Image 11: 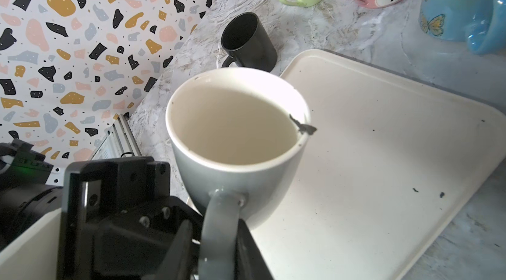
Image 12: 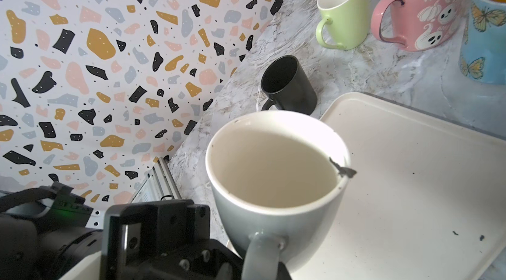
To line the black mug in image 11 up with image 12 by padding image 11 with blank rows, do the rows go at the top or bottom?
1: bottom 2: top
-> 2
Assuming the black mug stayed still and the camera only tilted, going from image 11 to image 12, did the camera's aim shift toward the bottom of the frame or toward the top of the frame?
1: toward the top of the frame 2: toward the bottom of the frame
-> 1
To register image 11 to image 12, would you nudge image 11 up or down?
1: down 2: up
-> 1
